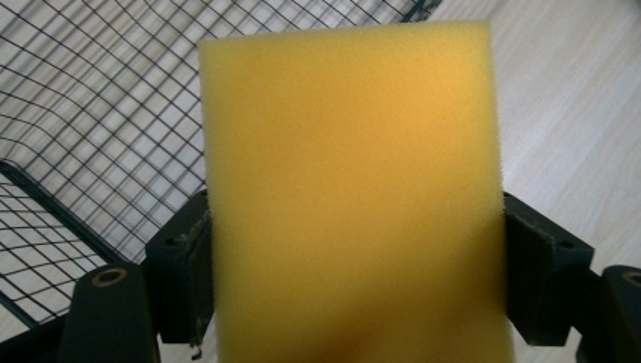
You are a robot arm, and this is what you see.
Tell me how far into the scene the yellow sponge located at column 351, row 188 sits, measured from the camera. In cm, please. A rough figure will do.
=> 7 centimeters
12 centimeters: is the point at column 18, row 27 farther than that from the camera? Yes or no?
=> yes
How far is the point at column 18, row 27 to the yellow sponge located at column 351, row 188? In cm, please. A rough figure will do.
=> 27 centimeters
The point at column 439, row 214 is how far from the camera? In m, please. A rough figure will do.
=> 0.07 meters
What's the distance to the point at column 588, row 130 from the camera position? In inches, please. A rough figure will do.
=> 9 inches
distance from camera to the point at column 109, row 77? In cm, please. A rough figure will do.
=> 21 centimeters
